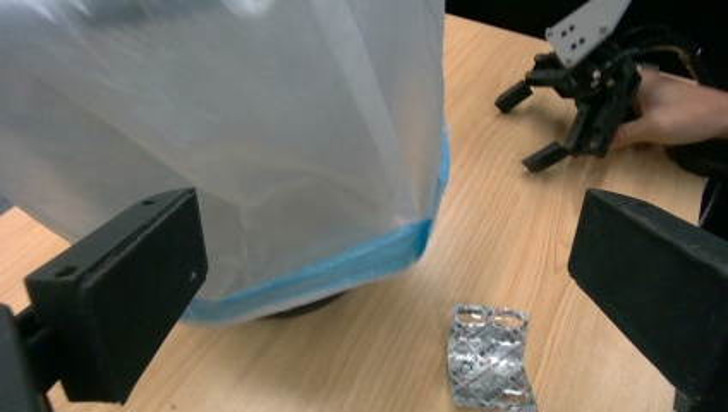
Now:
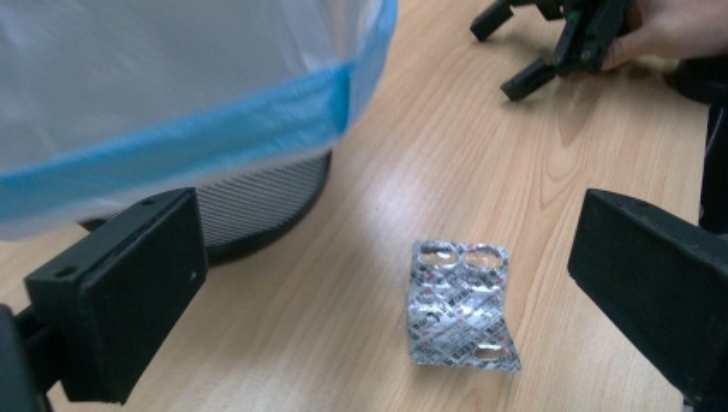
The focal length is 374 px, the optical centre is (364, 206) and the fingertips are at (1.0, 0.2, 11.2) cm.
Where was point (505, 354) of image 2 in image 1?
[525, 399]
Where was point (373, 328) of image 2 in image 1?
[420, 371]
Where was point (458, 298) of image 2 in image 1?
[487, 350]
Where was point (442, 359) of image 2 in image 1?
[476, 402]
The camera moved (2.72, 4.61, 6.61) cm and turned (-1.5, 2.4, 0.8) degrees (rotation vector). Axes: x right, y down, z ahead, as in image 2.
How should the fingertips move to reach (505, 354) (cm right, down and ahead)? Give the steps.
Same point in image 1: (525, 399)
Lens distortion: small
Without the rotation = (525, 399) rotated by (1.5, -2.4, -0.8) degrees = (507, 382)
Parallax in y = 382 - 354 = 28 px
Pixels from centre = 382 - 206 = 176 px
Depth = (focal length × move down - pixels from centre × move ahead) / parallax = (374 × 4.61 - 176 × 6.61) / 28 = (1724.14 - 1163.36) / 28 = 560.78 / 28 = 20.0 cm
Right of the camera = (x - centre x) × depth / focal length = (505 - 364) × 20.0 / 374 = 7.5 cm
Down from the camera = (y - centre y) × depth / focal length = (354 - 206) × 20.0 / 374 = 7.9 cm
Offset = (right, down, depth) - fingertips = (7.5, 7.9, 20.0) - (1.0, 0.2, 11.2) = (6.5, 7.7, 8.8) cm
If I closed now, would that point be between the fingertips? no
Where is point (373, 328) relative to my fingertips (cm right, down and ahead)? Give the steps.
Same point in image 1: (420, 371)
Lens distortion: small
Without the rotation = (420, 371) rotated by (1.5, -2.4, -0.8) degrees = (406, 358)
Parallax in x = 406 - 373 = 33 px
Pixels from centre = 406 - 364 = 42 px
Depth = (focal length × move right - pixels from centre × move ahead) / parallax = (374 × 2.72 - 42 × 6.61) / 33 = (1017.28 - 277.62) / 33 = 739.66 / 33 = 22.4 cm
Right of the camera = (x - centre x) × depth / focal length = (373 - 364) × 22.4 / 374 = 0.5 cm
Down from the camera = (y - centre y) × depth / focal length = (328 - 206) × 22.4 / 374 = 7.3 cm
Offset = (right, down, depth) - fingertips = (0.5, 7.3, 22.4) - (1.0, 0.2, 11.2) = (-0.5, 7.1, 11.2) cm
If I closed now, would that point be between the fingertips? no
